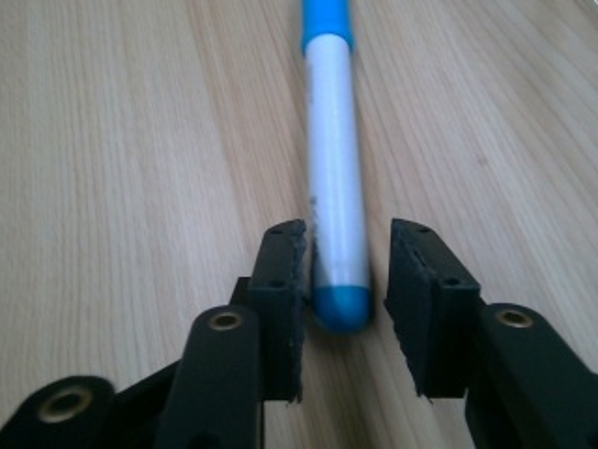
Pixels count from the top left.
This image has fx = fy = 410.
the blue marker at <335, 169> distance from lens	4.6 inches
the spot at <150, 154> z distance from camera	5.3 inches
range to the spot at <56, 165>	5.3 inches
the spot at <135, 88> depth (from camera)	5.7 inches
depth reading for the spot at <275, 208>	4.9 inches
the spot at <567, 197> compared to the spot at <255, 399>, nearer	the spot at <255, 399>
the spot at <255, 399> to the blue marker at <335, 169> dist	3.0 inches
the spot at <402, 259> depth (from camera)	3.3 inches
